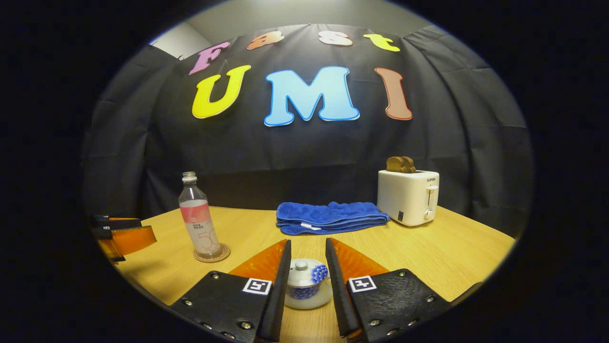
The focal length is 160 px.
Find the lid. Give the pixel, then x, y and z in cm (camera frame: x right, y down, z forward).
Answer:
[301,264], at (-0.4, 10.9, 13.9)

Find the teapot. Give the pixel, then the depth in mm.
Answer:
(304, 286), 117 mm

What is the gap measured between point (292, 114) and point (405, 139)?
0.523 meters

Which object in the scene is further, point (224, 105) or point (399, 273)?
point (224, 105)

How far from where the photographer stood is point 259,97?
59.2cm

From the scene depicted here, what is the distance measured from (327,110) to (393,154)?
358 mm

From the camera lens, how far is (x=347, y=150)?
0.589 m

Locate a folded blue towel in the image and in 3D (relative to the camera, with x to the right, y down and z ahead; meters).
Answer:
(328, 216), at (0.070, 0.143, 0.453)

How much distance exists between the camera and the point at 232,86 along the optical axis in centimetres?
56.6

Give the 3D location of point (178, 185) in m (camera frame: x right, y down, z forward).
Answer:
(-0.694, 0.057, 0.614)

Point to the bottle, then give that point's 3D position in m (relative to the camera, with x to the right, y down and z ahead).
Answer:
[200, 221], at (-0.204, 0.101, 0.230)

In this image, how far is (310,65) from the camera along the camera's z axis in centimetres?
57.3

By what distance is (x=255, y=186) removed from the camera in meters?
0.627

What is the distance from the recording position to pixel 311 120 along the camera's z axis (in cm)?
58.6

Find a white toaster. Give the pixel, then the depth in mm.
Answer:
(408,196), 345 mm

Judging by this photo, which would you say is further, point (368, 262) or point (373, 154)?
point (373, 154)

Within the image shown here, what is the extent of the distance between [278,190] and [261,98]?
1.567ft

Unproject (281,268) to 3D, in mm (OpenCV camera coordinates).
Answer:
(-17, 74, 88)

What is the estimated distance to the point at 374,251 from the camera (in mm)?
267

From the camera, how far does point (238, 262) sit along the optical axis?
0.783ft

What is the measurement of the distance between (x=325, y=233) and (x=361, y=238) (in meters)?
0.102

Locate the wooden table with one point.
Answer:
(452,253)

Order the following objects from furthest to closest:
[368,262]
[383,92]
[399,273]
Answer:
1. [383,92]
2. [368,262]
3. [399,273]
